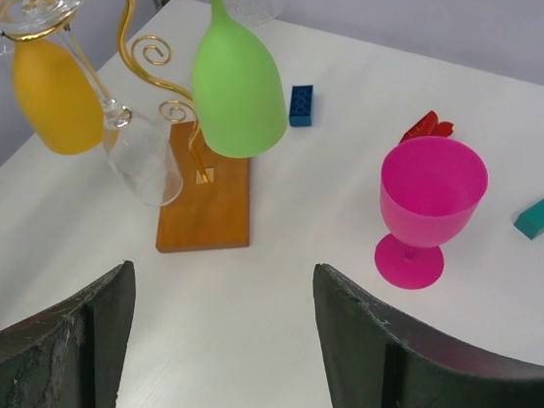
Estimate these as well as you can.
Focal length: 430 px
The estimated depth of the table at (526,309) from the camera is 0.46 meters.
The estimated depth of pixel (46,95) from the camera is 0.37 meters.
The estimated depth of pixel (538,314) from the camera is 0.45 meters.
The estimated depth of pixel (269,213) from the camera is 0.56 meters.
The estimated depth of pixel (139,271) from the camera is 0.54 meters.
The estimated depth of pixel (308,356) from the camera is 0.46 meters.
